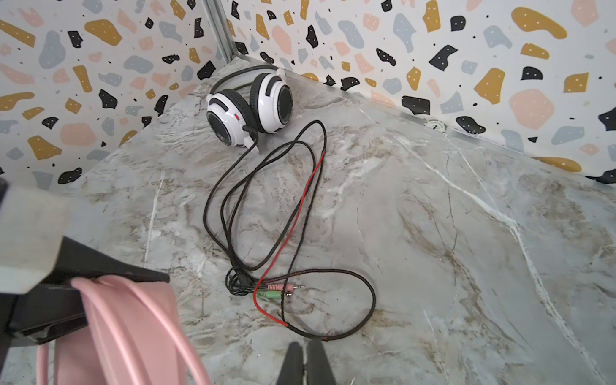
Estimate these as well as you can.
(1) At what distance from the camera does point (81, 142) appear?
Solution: 0.616 m
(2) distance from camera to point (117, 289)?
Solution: 0.170 m
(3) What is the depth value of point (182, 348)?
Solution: 0.154 m
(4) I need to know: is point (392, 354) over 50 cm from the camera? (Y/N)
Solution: N
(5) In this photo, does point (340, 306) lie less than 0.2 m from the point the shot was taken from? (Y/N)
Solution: N
